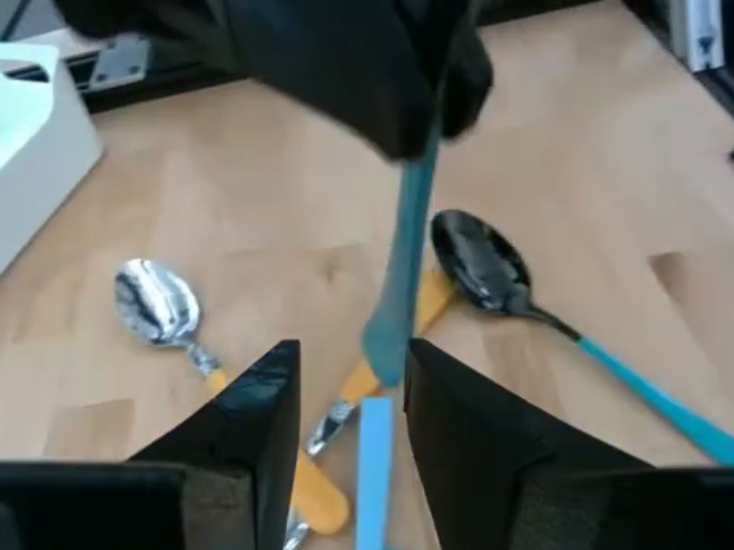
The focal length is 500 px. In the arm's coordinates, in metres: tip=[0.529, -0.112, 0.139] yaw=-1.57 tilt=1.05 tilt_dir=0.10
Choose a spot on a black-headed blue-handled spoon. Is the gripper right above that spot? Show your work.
Black-headed blue-handled spoon: at (486, 261)
Going straight down, the gripper lands at: (349, 368)
Error right in the image ~ 0.064 m
Error up in the image ~ 0.115 m
Image right, in the arm's axes = (cos(yaw), sin(yaw)) = (cos(-1.57), sin(-1.57)) = (0.001, -1.000)
Image up, in the arm's axes = (-sin(yaw), cos(yaw)) = (1.000, 0.001)
Move = error right * image right + error up * image up = 0.064 * (0.001, -1.000) + 0.115 * (1.000, 0.001) = (0.115, -0.064) m
Target = tip + move = (0.529, -0.112) + (0.115, -0.064) = (0.644, -0.176) m
Distance to move = sqrt(0.115**2 + (-0.064)**2) = 0.132 m
Lined up (within 0.02 m)? 0.132 >= 0.02, so no
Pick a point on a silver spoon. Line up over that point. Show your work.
Silver spoon: at (153, 296)
Going straight down, the gripper lands at: (349, 368)
Error right in the image ~ -0.117 m
Error up in the image ~ 0.120 m
Image right, in the arm's axes = (cos(yaw), sin(yaw)) = (cos(-1.57), sin(-1.57)) = (0.001, -1.000)
Image up, in the arm's axes = (-sin(yaw), cos(yaw)) = (1.000, 0.001)
Move = error right * image right + error up * image up = -0.117 * (0.001, -1.000) + 0.120 * (1.000, 0.001) = (0.120, 0.117) m
Target = tip + move = (0.529, -0.112) + (0.120, 0.117) = (0.649, 0.005) m
Distance to move = sqrt(0.120**2 + 0.117**2) = 0.168 m
Lined up to begin with (within 0.02 m)? 0.168 >= 0.02, so no
